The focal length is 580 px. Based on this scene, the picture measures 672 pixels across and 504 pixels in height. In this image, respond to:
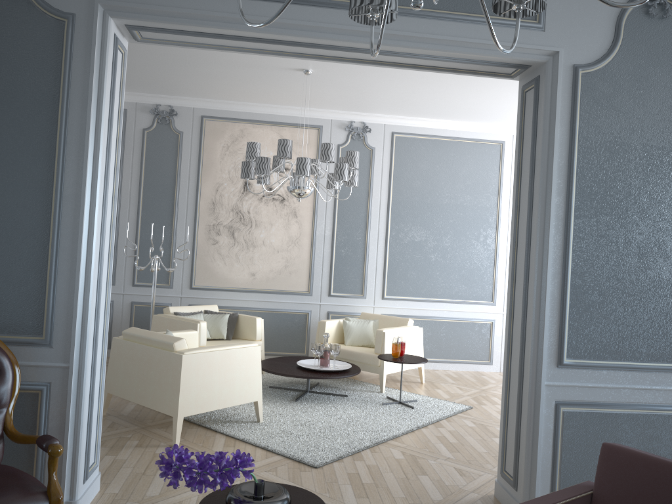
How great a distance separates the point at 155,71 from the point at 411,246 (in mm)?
3142

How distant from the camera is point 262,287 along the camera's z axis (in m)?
6.21

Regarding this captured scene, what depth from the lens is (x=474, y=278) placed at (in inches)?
255

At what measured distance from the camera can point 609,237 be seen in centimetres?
279

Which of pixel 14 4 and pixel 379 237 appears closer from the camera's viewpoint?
pixel 14 4

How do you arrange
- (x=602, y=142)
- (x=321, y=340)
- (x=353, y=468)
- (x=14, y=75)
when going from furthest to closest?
(x=321, y=340) > (x=353, y=468) > (x=602, y=142) > (x=14, y=75)

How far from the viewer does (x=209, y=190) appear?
617 centimetres

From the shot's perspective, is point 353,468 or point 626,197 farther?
point 353,468

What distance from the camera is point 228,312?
5804 mm

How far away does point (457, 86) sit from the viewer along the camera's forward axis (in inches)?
202

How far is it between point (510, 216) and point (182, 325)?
12.3ft

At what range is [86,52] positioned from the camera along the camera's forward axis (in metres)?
2.53

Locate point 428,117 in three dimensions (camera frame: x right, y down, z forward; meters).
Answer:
(1.01, -1.35, 6.32)

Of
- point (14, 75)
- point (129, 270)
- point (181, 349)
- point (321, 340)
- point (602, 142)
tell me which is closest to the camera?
point (14, 75)

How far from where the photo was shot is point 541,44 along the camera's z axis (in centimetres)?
276

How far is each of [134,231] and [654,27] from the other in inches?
196

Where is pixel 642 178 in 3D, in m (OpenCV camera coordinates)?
(1.48, -0.30, 2.81)

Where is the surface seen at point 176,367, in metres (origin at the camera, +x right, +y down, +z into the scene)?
(-0.98, 0.77, 3.56)

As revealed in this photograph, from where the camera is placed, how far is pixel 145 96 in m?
6.07

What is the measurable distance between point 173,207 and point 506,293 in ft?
12.3

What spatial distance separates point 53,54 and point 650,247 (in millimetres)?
2877

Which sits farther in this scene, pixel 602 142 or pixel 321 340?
pixel 321 340

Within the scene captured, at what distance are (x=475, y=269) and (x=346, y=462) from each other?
3.57 meters
